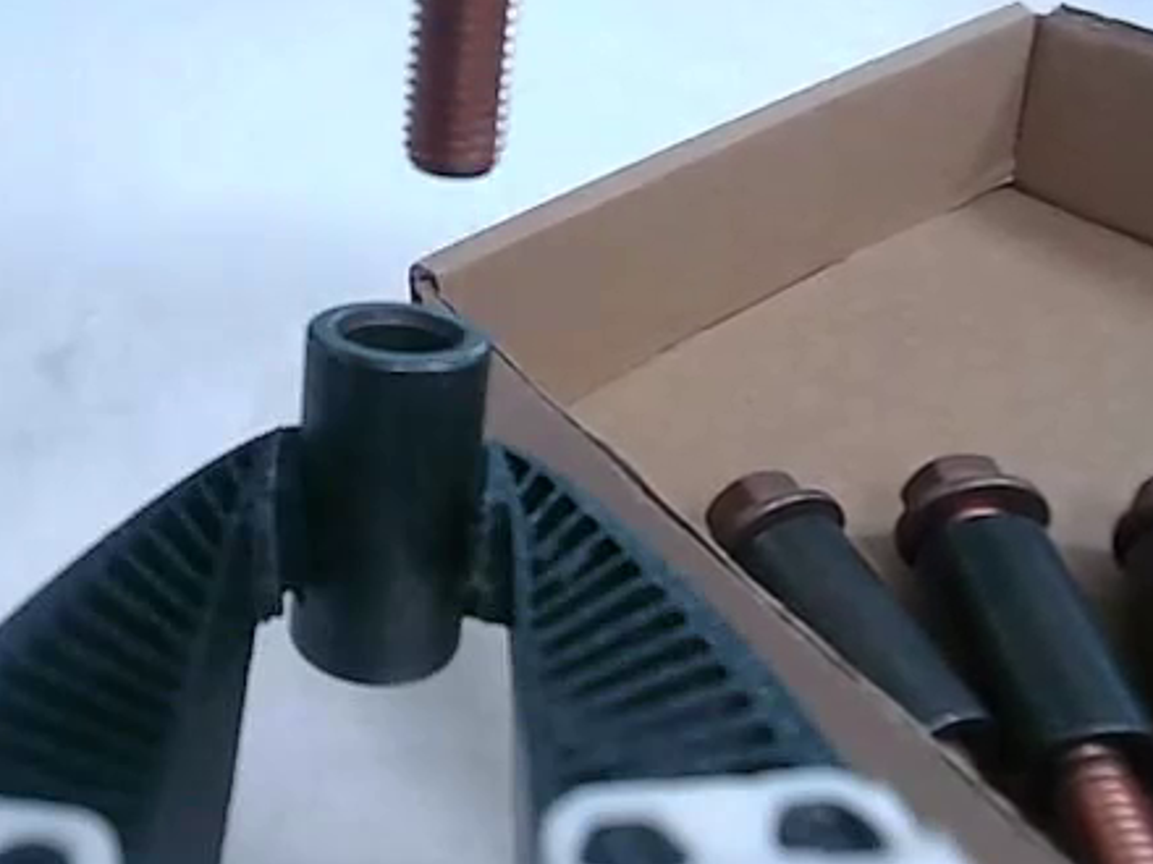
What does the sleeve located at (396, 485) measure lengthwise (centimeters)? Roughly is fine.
4 cm.
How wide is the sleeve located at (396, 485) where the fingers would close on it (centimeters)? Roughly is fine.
2 cm.
